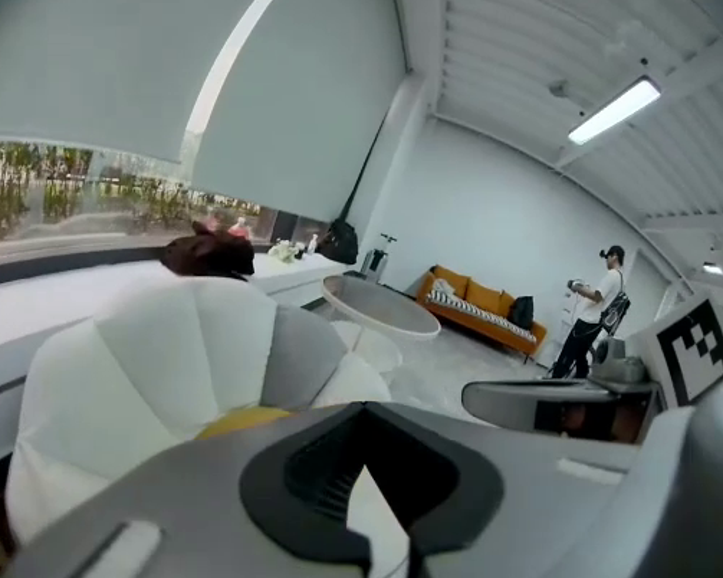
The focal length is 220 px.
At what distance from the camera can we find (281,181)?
1.054 meters

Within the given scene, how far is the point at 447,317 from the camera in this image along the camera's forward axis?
251.8cm

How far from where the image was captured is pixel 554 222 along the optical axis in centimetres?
250.8

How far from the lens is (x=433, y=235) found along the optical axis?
298.0cm

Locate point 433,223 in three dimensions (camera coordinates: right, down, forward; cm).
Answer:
(102.5, -94.1, 295.3)

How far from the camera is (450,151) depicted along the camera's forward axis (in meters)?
2.713

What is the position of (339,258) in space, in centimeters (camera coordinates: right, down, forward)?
(-19.6, -28.3, 195.0)

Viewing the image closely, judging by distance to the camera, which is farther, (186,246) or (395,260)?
(395,260)

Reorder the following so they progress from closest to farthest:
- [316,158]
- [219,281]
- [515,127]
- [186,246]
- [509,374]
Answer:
1. [219,281]
2. [186,246]
3. [316,158]
4. [509,374]
5. [515,127]

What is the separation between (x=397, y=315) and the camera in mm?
1225

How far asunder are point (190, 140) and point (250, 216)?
62.2 cm

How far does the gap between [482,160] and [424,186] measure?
37.18 inches

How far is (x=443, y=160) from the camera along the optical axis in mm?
2761

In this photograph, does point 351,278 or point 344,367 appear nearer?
point 344,367

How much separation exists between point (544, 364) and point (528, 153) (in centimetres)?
313.9

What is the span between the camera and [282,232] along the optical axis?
138.2 cm

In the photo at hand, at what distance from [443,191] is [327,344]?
296.3cm
